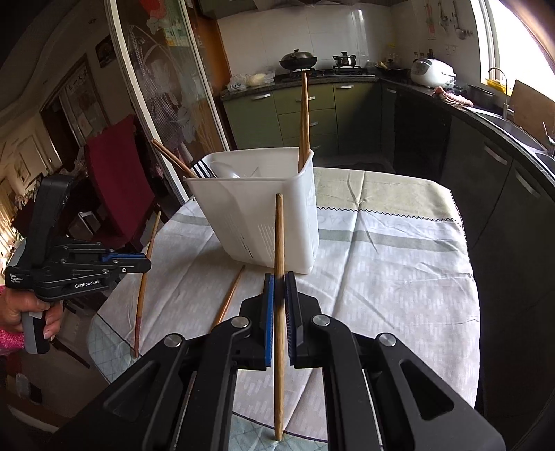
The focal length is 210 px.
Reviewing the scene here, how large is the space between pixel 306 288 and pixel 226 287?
0.377 ft

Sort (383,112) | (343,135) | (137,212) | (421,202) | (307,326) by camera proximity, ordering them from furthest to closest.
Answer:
(343,135), (383,112), (137,212), (421,202), (307,326)

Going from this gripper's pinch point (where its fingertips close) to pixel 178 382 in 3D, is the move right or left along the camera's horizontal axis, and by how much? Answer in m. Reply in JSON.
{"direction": "left", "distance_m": 0.032}

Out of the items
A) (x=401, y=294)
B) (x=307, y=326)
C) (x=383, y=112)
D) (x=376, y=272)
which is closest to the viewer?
(x=307, y=326)

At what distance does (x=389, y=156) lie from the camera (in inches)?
59.17

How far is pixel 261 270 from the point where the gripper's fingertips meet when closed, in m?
0.182

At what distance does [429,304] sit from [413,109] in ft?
4.039

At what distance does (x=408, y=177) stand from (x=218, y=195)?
0.397 metres

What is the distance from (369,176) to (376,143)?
1521 millimetres

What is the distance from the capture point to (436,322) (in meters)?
0.189

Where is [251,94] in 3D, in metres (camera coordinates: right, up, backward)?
(-0.182, 1.037, -1.403)

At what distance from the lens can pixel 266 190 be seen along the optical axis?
0.631 feet

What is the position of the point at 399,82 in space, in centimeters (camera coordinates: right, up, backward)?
(84.3, 99.6, -100.6)

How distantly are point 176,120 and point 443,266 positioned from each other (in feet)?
3.833

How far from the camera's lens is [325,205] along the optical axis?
1.250 feet

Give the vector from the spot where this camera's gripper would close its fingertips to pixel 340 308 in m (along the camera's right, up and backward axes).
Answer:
(0.078, -0.061, -0.111)

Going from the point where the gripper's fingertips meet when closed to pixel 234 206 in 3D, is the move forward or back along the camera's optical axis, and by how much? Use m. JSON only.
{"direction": "forward", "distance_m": 0.098}

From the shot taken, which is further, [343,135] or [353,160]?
[353,160]

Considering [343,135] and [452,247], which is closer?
[452,247]

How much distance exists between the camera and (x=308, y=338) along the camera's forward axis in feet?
0.237

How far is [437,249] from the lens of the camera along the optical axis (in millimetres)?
257

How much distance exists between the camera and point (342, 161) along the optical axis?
1776mm

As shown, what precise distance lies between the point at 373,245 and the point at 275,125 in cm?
156.3

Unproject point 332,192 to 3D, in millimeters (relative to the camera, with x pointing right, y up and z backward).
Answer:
(111, 72, -404)

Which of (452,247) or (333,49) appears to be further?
(333,49)

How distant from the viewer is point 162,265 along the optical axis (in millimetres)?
357

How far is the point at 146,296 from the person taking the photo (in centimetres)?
31.1
